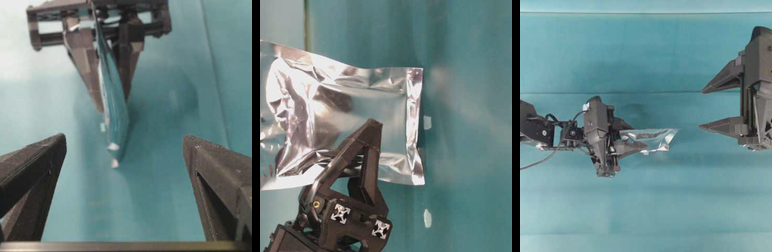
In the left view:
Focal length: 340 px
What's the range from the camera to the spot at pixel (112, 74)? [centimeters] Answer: 29.9cm
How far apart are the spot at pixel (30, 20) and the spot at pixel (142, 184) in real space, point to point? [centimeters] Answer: 22.2cm
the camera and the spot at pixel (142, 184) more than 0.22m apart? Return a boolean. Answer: True
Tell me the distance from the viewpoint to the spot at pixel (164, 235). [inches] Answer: 15.5in
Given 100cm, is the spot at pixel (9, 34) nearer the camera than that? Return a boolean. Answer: True
